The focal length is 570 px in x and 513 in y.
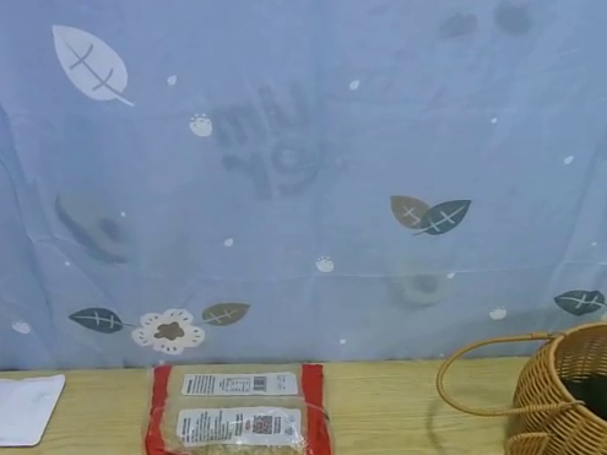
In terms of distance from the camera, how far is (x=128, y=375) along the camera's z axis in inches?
29.96

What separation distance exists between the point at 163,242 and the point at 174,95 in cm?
19.0

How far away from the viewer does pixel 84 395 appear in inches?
28.40

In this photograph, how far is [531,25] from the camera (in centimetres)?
53.9

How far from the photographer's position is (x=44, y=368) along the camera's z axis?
0.762m

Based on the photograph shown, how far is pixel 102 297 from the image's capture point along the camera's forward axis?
696 millimetres

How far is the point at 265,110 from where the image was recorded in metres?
0.577

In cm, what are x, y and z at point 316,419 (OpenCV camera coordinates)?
(1.5, 24.8, 64.5)

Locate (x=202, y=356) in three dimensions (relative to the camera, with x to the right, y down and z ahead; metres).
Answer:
(-0.139, 0.196, 0.765)

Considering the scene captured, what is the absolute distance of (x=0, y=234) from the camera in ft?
2.096

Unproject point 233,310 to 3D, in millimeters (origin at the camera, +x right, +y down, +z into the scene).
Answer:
(-90, 119, 725)

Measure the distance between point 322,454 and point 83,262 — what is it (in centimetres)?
36.8

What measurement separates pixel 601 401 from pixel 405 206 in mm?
345

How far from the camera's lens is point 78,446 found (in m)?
0.640

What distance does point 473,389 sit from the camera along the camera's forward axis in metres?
0.708
